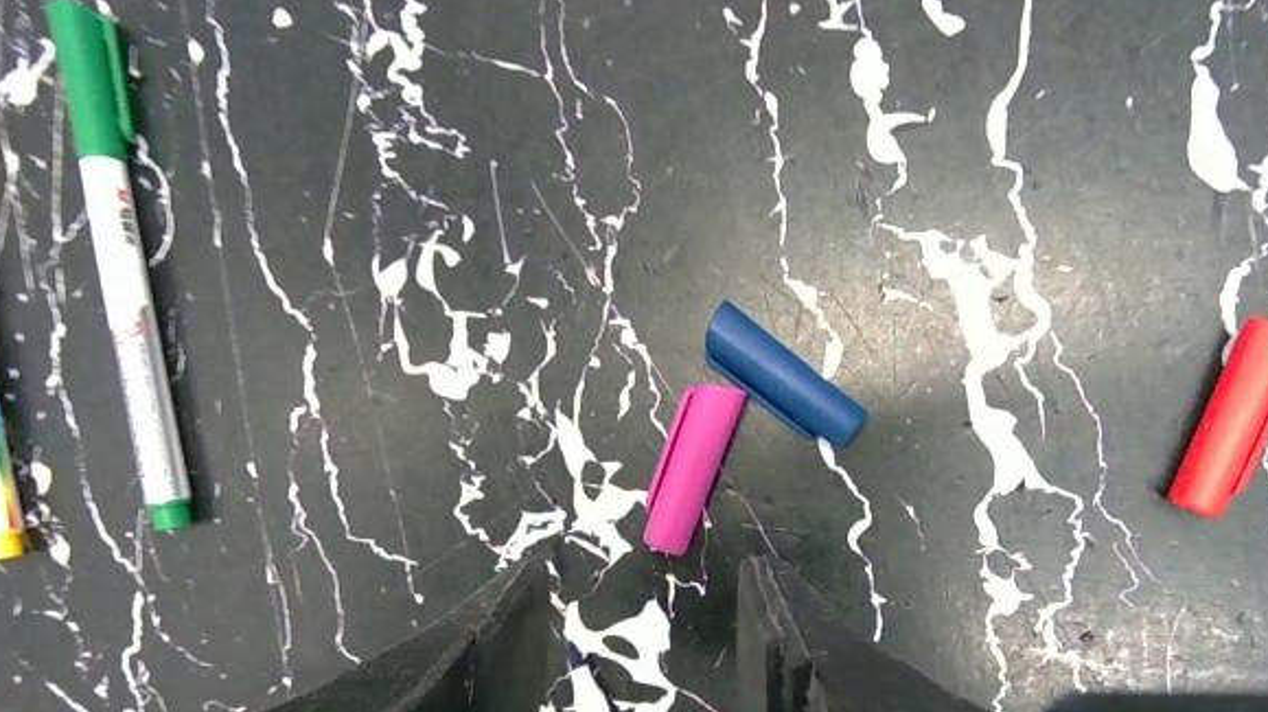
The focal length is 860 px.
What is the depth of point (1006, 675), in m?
0.20
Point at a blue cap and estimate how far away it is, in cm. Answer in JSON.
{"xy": [782, 382], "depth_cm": 19.5}
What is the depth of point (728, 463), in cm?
20.9
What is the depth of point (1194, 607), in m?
0.19
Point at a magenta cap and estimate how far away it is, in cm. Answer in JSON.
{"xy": [710, 412], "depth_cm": 19.8}
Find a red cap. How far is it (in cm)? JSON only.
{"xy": [1249, 397], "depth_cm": 17.7}
